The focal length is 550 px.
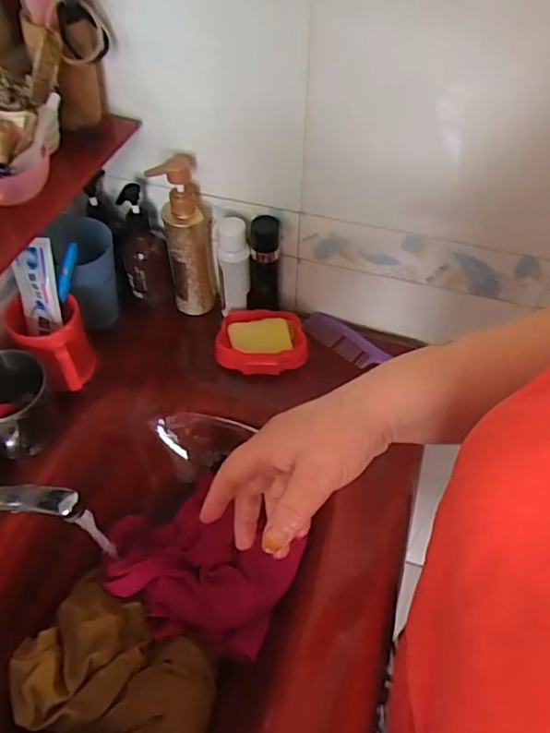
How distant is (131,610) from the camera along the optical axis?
2.013 ft

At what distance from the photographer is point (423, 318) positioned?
0.730 metres

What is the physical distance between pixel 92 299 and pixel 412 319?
431mm

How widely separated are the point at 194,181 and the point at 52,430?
35.5 cm

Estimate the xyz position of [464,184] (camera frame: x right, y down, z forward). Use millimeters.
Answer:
(202, -194, 587)

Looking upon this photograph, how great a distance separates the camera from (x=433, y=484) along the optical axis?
2.196ft

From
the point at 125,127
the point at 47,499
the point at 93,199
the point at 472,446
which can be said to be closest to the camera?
the point at 472,446

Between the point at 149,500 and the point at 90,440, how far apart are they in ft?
0.368

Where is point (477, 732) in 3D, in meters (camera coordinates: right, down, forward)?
(0.074, 0.133, 0.200)

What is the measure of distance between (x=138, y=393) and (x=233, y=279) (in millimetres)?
192

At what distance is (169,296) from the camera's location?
78.8 cm

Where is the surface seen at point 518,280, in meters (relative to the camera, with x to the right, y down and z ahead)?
(0.285, -0.101, 0.646)

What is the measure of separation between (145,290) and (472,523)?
616 mm

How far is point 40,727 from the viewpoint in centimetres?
53.0

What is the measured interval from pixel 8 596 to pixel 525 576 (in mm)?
551

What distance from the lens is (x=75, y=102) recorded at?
0.576 m

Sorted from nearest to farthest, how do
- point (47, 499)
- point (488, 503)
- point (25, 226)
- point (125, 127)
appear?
point (488, 503), point (47, 499), point (25, 226), point (125, 127)

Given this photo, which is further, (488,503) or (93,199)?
(93,199)

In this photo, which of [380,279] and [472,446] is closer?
[472,446]

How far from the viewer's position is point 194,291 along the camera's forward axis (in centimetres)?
75.3

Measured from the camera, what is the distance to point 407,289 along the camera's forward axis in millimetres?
709

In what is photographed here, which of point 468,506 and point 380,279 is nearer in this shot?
point 468,506

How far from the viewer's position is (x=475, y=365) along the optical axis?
367mm
